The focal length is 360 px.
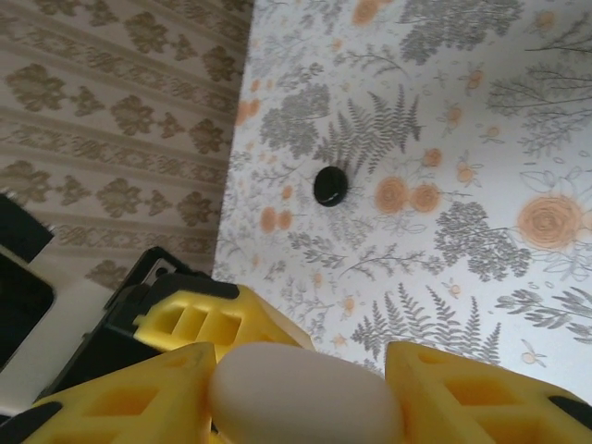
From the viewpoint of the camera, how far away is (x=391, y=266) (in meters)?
0.372

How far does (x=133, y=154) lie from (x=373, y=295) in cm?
47.5

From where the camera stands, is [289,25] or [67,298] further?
[289,25]

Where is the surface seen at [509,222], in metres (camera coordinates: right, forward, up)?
(0.172, 0.292, -0.001)

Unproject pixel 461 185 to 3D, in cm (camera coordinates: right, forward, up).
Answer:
(14.7, 32.6, 3.3)

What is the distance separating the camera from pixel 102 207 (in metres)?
0.598

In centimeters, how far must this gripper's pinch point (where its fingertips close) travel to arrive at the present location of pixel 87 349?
8.1

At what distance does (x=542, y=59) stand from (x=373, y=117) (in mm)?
168

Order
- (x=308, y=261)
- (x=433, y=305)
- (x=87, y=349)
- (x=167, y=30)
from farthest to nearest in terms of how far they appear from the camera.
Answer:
(x=167, y=30)
(x=308, y=261)
(x=433, y=305)
(x=87, y=349)

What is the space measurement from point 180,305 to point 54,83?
57.8 centimetres

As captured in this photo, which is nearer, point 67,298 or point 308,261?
point 67,298

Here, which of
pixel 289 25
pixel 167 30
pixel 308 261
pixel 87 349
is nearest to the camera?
pixel 87 349

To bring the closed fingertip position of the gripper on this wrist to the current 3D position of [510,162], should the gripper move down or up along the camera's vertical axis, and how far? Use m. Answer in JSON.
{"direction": "up", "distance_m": 0.085}

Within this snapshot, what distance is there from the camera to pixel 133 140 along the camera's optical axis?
617 millimetres

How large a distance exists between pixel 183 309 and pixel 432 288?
27.2cm

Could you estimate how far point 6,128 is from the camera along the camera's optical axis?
1.664 feet

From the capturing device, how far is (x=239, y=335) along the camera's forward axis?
107 mm

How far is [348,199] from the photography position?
42.8 cm

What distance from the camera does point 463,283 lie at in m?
0.315

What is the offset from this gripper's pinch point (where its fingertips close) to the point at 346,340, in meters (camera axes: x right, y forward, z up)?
(0.053, 0.313, -0.099)

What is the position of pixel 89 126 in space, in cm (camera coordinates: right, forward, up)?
(-33.4, 57.1, 15.2)

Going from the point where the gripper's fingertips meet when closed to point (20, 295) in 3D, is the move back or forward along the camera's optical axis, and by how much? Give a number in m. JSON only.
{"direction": "forward", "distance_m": 0.022}

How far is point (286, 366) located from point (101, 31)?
2.189ft

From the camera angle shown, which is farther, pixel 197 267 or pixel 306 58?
pixel 197 267

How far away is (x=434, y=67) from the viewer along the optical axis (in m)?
0.360

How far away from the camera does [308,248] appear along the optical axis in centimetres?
47.0

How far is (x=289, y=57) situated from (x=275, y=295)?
0.357m
